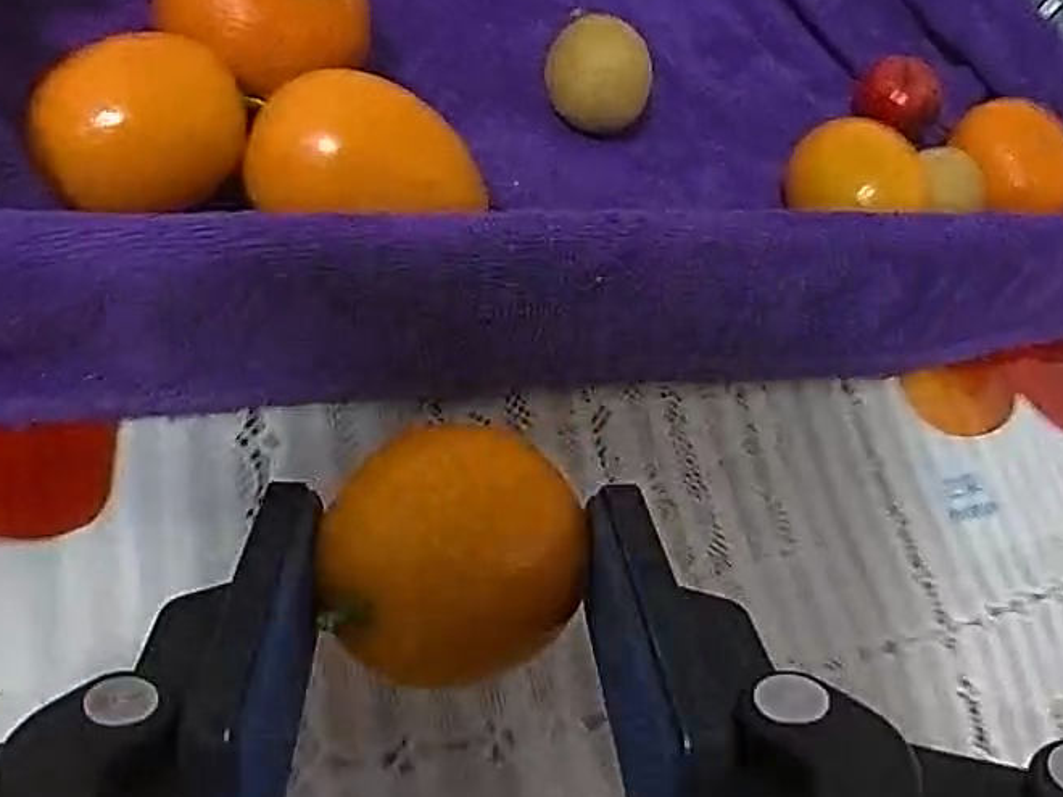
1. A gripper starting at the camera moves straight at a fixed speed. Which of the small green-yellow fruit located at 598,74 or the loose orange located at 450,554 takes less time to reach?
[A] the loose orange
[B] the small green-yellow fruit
[A]
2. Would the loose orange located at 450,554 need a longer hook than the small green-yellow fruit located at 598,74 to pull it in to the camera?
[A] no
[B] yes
[A]
